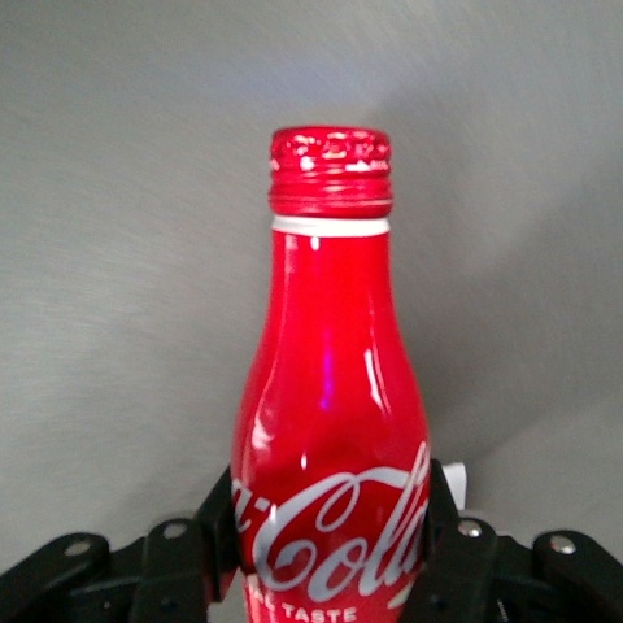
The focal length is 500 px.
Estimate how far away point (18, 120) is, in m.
0.14
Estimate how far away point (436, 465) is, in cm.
14.1
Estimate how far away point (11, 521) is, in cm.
17.3
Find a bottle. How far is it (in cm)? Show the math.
Pixel: (330, 461)
Opposite edges: (249, 374), (413, 374)
Apparent span = 413 - 249 = 164 px
Physical span ≈ 3.8 cm
Depth = focal length × physical span / apparent span = 500 × 3.8 / 164 = 11.6 cm
